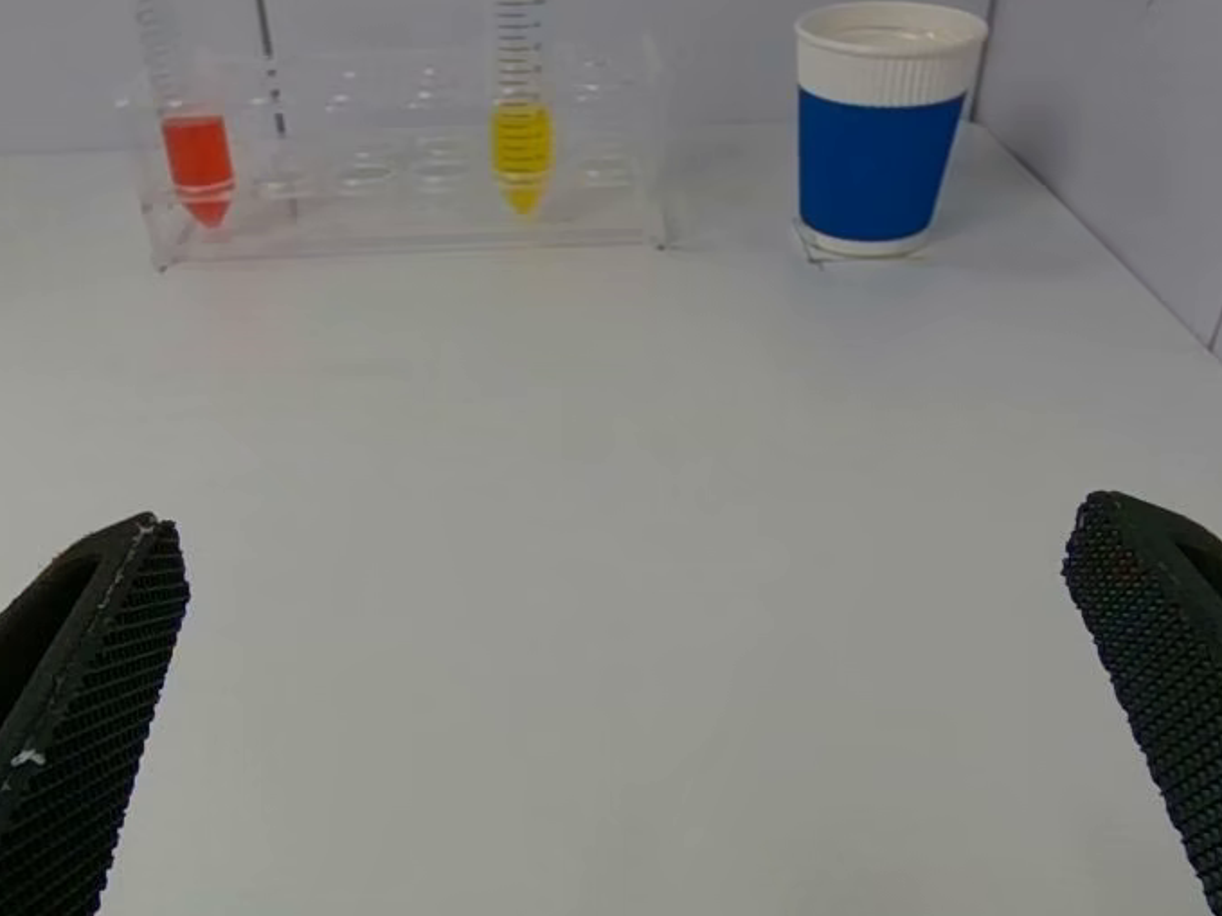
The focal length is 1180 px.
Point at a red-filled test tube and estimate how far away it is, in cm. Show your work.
Location: (195, 135)
Endpoints: (191, 115), (213, 228)
Size in the image = sqrt((213 - 191)^2 + (228 - 115)^2) = 115 px
True size: about 4.8 cm
Distance from the camera = focal length * true size / size in the image = 1180 * 4.8 / 115 = 49.3 cm
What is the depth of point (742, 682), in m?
0.31
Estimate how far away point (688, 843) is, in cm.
26.7
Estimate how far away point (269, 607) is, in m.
0.34
